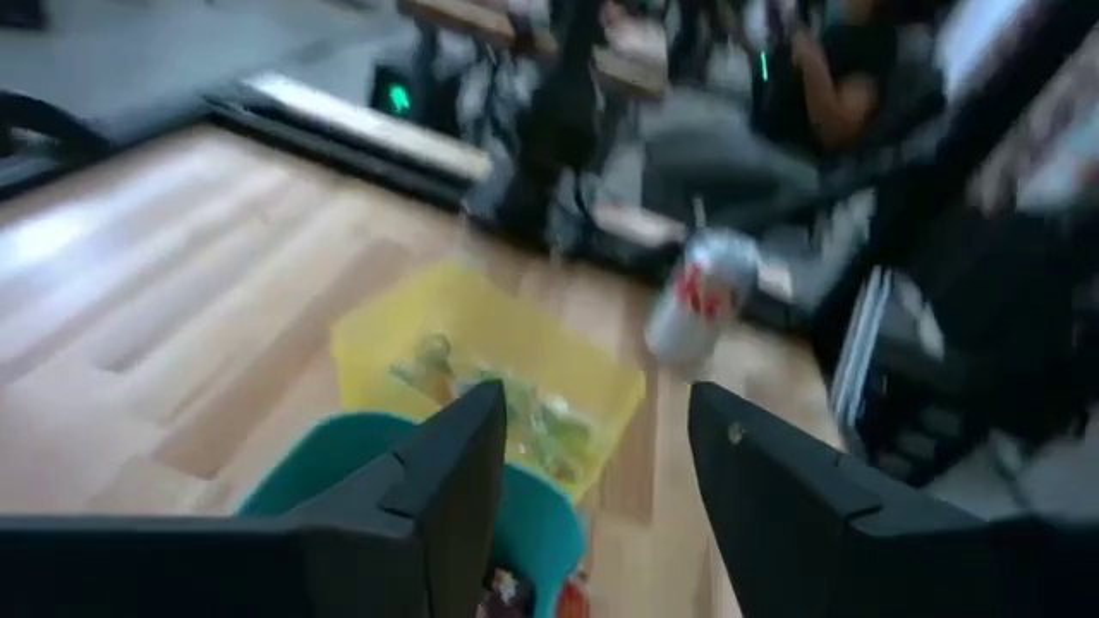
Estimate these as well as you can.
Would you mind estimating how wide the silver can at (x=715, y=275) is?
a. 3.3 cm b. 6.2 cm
b
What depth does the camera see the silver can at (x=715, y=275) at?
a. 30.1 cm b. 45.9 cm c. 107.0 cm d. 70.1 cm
b
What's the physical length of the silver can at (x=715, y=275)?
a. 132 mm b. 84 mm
a
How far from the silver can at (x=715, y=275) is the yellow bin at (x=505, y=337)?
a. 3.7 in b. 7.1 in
b
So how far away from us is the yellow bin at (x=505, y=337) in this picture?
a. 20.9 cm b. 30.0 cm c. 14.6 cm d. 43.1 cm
d
